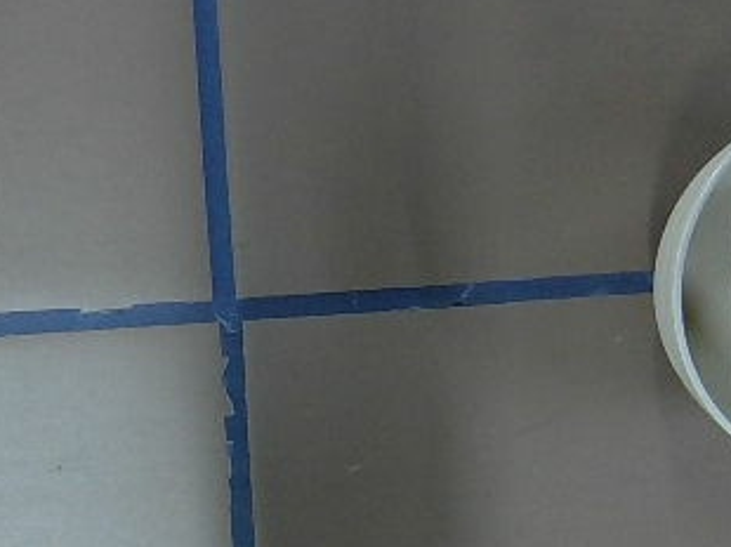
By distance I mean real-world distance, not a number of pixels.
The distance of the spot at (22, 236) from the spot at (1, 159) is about 3.3 centimetres.
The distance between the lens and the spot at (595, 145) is 49.1 centimetres.
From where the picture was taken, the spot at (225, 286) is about 47.0 centimetres away.
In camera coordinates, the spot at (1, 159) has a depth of 45.3 centimetres.
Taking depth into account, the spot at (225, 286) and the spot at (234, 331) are 2.0 centimetres apart.
